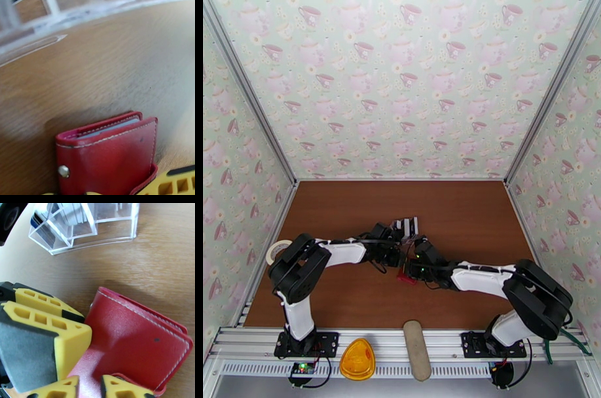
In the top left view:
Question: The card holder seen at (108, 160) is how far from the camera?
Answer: 0.094 meters

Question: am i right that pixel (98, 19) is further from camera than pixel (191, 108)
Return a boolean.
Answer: False

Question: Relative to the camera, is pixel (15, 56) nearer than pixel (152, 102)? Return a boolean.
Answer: True

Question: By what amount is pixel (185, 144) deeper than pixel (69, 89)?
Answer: 0.140 meters

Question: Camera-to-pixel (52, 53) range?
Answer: 0.083 meters

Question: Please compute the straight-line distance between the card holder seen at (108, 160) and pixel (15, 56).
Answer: 0.067 meters

